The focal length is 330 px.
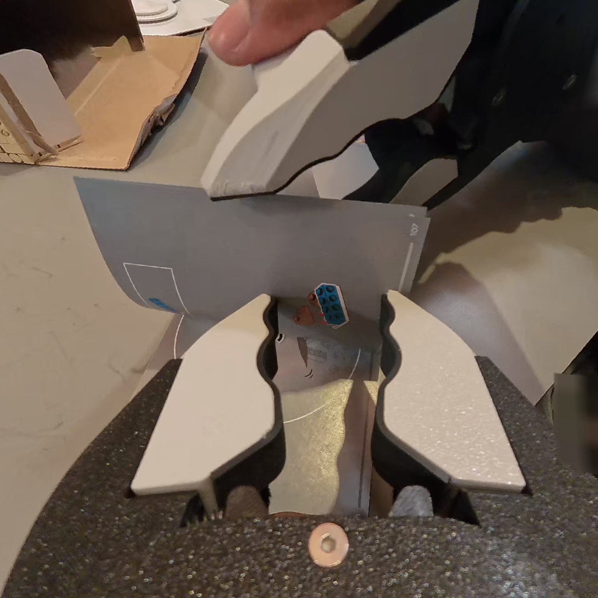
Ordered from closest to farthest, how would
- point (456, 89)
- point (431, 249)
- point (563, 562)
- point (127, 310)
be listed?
point (563, 562), point (456, 89), point (127, 310), point (431, 249)

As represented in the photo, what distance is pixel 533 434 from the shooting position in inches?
2.51

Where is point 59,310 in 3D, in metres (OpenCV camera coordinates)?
(-0.143, 0.009, 0.215)

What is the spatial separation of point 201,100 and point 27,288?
0.254 metres

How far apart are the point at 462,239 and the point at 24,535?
300 mm

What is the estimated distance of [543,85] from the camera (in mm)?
121

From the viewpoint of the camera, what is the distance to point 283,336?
7.71 inches

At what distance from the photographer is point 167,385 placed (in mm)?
86

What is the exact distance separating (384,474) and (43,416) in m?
0.181

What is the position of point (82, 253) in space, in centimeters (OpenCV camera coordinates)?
(-14.5, -2.9, 24.3)

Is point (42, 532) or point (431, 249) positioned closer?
point (42, 532)

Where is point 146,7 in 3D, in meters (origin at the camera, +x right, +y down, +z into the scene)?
(-0.198, -0.384, 0.491)

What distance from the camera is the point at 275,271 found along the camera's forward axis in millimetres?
138

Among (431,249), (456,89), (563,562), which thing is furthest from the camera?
(431,249)

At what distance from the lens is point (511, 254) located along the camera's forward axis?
234 mm

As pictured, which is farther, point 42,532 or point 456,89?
point 456,89

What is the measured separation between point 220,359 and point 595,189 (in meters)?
0.364

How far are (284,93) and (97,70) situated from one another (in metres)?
0.407

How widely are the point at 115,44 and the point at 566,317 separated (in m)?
0.541

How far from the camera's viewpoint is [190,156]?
0.310 meters

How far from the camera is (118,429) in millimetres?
75

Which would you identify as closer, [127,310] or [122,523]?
[122,523]

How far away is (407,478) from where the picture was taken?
0.065 metres
